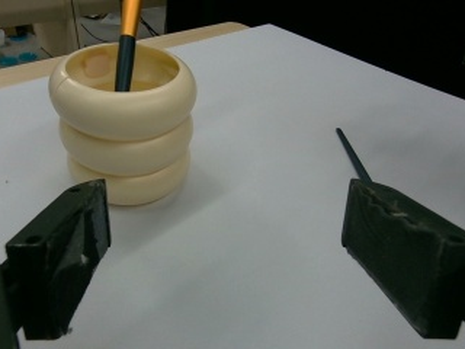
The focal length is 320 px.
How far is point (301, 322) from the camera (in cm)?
20.1
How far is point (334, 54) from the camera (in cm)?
54.5
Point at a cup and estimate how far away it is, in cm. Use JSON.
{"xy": [125, 130], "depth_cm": 20.0}
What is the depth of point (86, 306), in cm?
19.3
